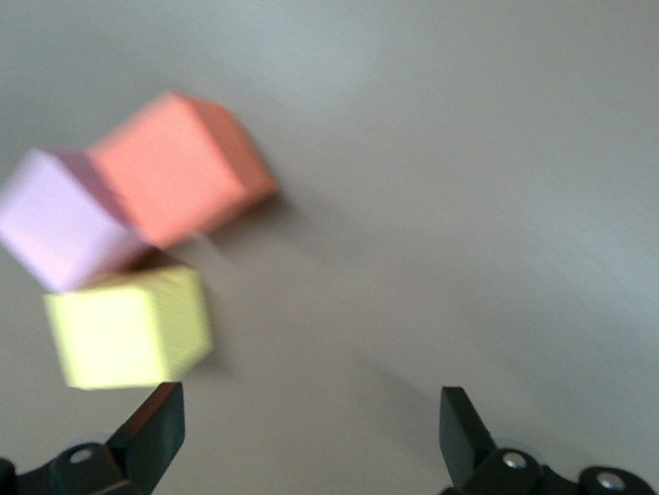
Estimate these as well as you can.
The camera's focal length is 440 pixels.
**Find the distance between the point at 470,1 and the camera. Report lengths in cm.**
The estimated depth of the point at 470,1 from the camera is 24.7 cm.

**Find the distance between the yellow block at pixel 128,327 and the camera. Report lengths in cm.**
The estimated depth of the yellow block at pixel 128,327 from the camera is 25.8 cm.

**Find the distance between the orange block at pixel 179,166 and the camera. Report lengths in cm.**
The estimated depth of the orange block at pixel 179,166 from the camera is 23.5 cm.

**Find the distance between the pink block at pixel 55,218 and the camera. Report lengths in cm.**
The estimated depth of the pink block at pixel 55,218 from the camera is 24.9 cm.

